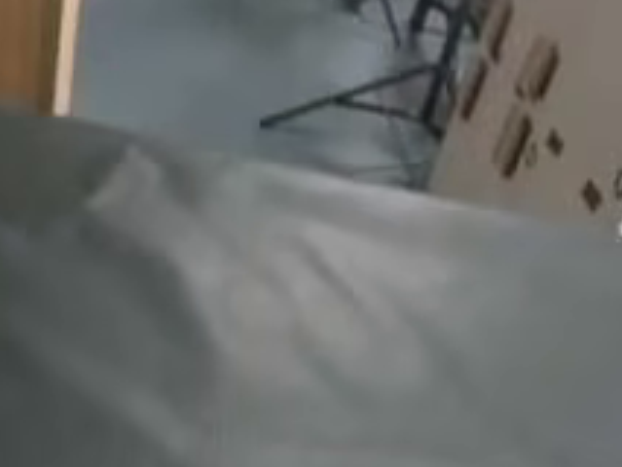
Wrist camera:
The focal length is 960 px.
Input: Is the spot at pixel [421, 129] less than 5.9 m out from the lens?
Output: yes
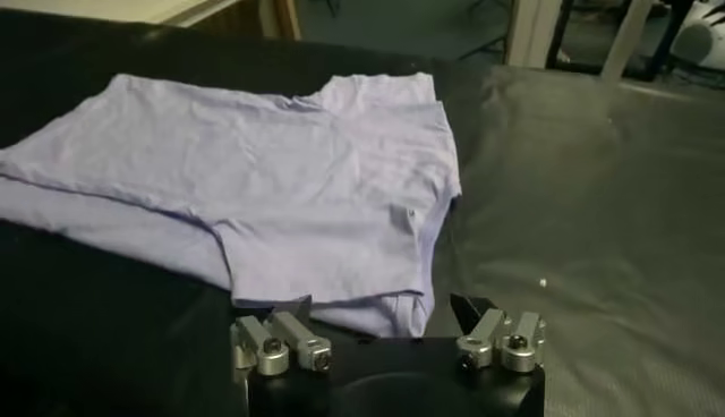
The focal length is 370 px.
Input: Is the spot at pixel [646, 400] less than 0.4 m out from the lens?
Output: yes
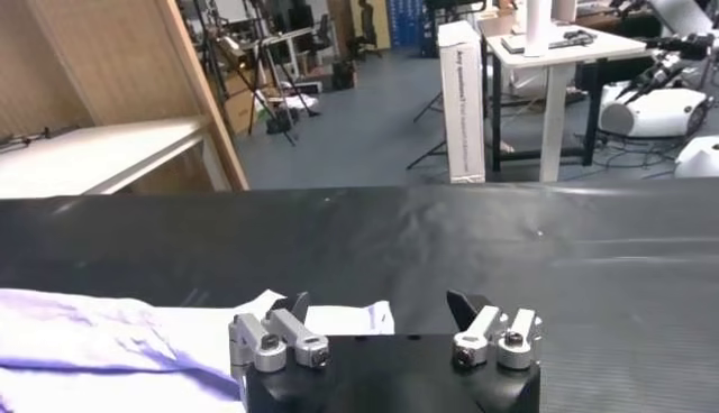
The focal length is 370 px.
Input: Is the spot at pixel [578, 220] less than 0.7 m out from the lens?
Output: yes
